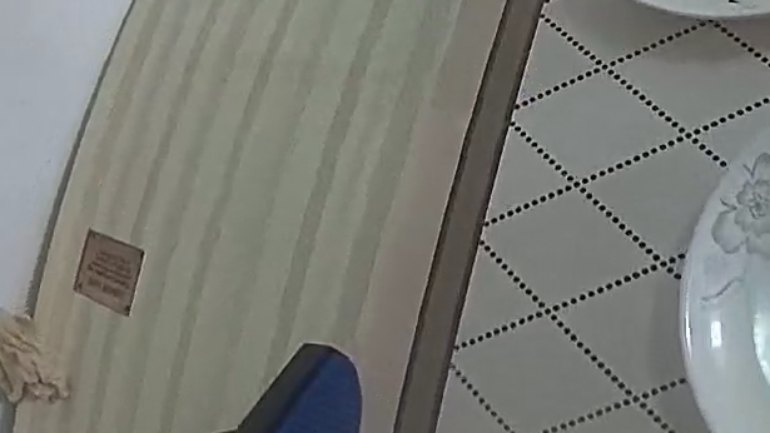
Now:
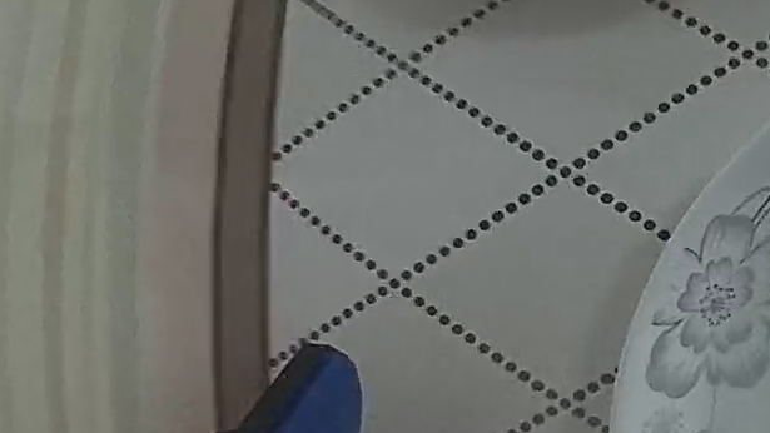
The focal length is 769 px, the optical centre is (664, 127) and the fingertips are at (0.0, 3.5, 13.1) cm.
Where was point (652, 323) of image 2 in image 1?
[719, 203]
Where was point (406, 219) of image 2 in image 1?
[591, 150]
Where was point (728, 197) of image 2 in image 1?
out of view
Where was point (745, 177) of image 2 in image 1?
out of view
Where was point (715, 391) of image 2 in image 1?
[750, 256]
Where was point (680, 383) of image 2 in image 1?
[730, 246]
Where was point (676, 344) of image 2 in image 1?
[731, 222]
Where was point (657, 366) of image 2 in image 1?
[718, 230]
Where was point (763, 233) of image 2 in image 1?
out of view
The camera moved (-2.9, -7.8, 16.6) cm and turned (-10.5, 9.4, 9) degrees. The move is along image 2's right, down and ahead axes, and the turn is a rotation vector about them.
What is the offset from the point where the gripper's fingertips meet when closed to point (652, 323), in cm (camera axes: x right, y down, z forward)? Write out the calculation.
Same point in image 1: (719, 203)
Lens distortion: small
Without the rotation = (719, 203) rotated by (10.5, -9.4, -9) degrees = (593, 62)
Shift in y = 62 - 323 = -261 px
Pixels from centre = 62 - 127 = -65 px
Depth = (focal length * move down - pixels from centre * move ahead) / shift = (769 * (-7.8) - (-65) * 16.6) / (-261) = (-5998.2 - (-1079)) / (-261) = -4919.2 / (-261) = 18.8 cm
Right of the camera = (x - centre x) * depth / focal length = (652 - 664) * 18.8 / 769 = -0.3 cm
Down from the camera = (y - centre y) * depth / focal length = (323 - 127) * 18.8 / 769 = 4.8 cm
Offset = (right, down, depth) - fingertips = (-0.3, 4.8, 18.8) - (0.0, 3.5, 13.1) = (-0.3, 1.3, 5.7) cm
Between the fingers? no
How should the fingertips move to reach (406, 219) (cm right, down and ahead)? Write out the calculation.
Same point in image 1: (591, 150)
Lens distortion: small
Without the rotation = (591, 150) rotated by (10.5, -9.4, -9) degrees = (453, 29)
Shift in y = 29 - 219 = -190 px
Pixels from centre = 29 - 127 = -98 px
Depth = (focal length * move down - pixels from centre * move ahead) / shift = (769 * (-7.8) - (-98) * 16.6) / (-190) = (-5998.2 - (-1626.8)) / (-190) = -4371.4 / (-190) = 23.0 cm
Right of the camera: about -8.1 cm
Down from the camera: about 2.9 cm
Offset = (right, down, depth) - fingertips = (-8.1, 2.9, 23.0) - (0.0, 3.5, 13.1) = (-8.1, -0.6, 9.9) cm
Between the fingers? no
